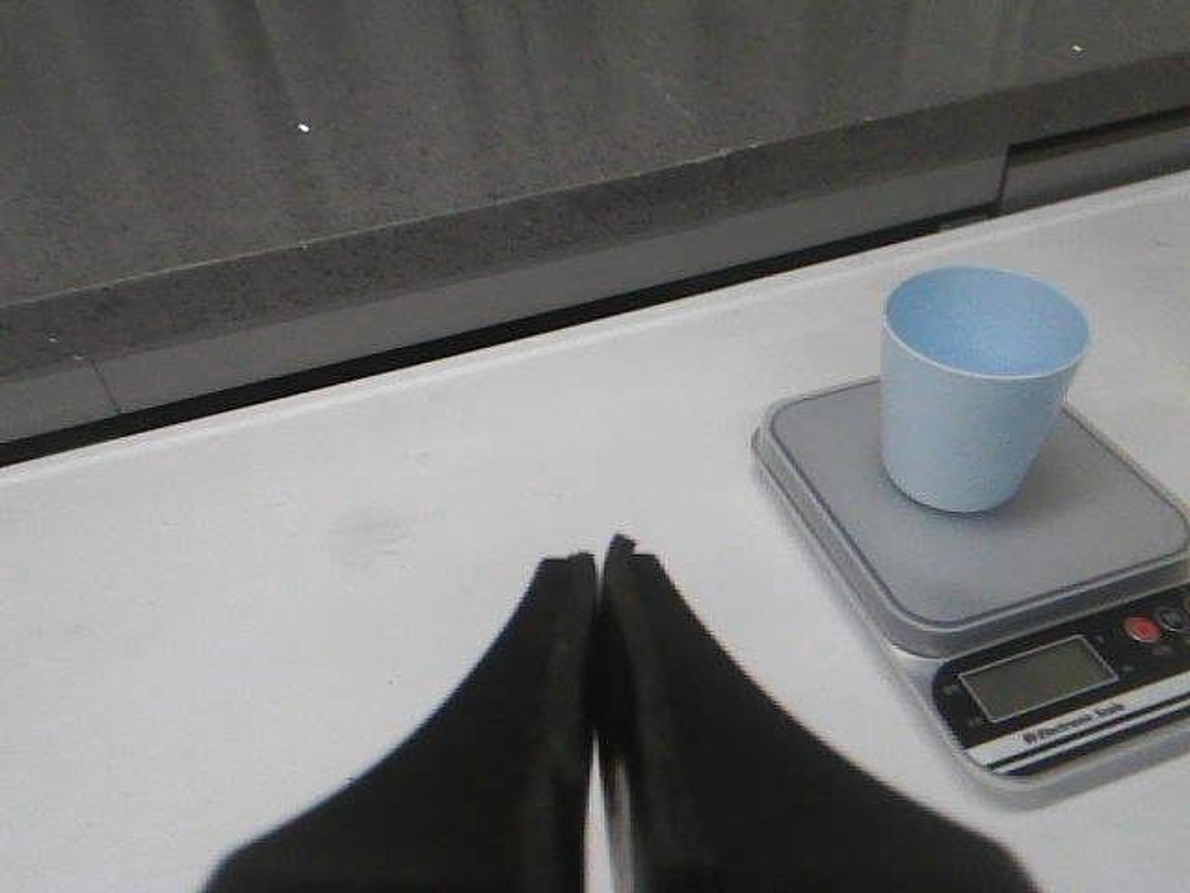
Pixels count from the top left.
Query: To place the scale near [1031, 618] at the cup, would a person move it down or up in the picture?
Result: up
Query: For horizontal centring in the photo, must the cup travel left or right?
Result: left
